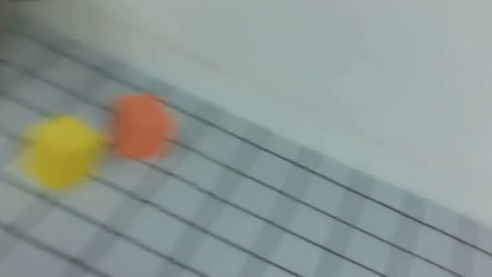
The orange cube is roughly 4.5 cm across.
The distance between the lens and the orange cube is 51.9 cm.
